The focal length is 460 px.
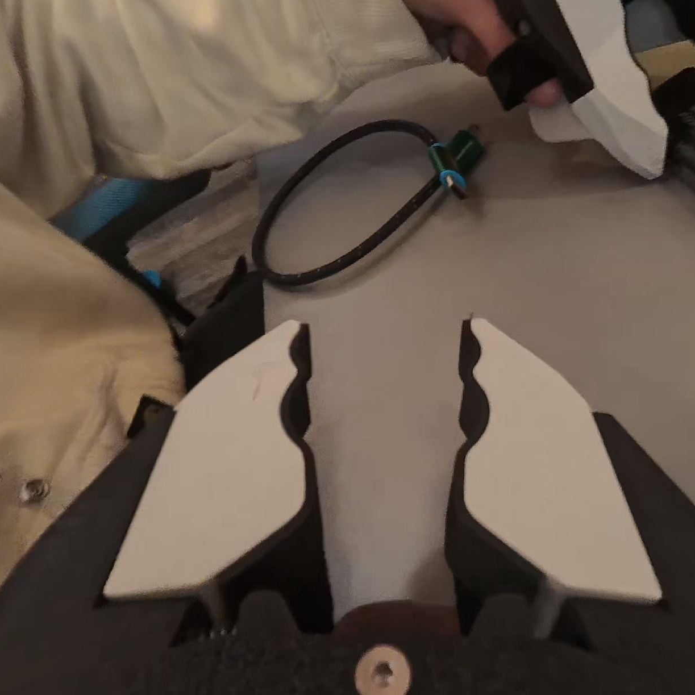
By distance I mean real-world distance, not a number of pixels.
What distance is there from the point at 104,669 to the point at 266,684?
0.067 feet

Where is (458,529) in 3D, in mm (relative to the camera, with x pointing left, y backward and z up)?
(-18, -70, -29)

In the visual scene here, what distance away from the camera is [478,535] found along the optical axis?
0.219 ft

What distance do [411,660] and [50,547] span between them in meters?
0.054

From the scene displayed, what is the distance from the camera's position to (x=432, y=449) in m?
0.183

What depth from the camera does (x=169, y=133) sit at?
322mm

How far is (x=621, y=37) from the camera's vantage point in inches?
7.18

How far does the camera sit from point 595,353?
172mm

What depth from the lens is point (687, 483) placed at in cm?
13.3

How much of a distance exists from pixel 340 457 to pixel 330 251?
146 mm

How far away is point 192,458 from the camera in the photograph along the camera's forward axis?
0.273 ft

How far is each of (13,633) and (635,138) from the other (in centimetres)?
24.8

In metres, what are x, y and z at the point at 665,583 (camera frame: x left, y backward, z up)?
(-0.043, -0.057, -0.032)

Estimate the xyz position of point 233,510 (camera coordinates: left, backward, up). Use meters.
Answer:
(0.017, -0.073, -0.026)

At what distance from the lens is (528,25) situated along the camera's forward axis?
17.9 cm

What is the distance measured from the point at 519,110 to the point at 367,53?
0.343ft

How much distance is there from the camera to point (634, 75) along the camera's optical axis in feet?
0.606
